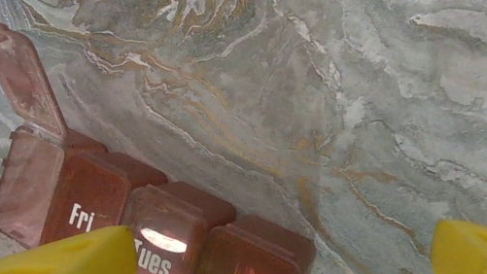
If this photo were mirrored left-to-right, would the cap at <255, 262> appear on the right or left of the end lid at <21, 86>? left
From the camera's view, would pushing the end lid on its right side make it slide toward the cap at <255, 262>? no
